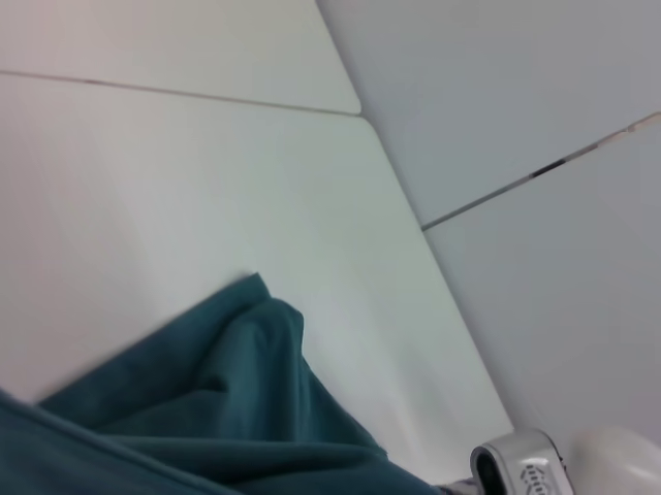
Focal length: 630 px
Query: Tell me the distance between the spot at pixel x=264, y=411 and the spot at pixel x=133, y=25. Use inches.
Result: The distance is about 13.7 inches.
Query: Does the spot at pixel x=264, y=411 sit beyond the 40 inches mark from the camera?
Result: No
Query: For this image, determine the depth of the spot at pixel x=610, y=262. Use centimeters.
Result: About 74.2 centimeters.
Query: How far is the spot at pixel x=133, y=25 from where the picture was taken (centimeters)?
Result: 54.7 centimeters.
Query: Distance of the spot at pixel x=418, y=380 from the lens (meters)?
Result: 0.683 meters, roughly.
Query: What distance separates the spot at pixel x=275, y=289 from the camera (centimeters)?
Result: Looks like 55.1 centimeters.
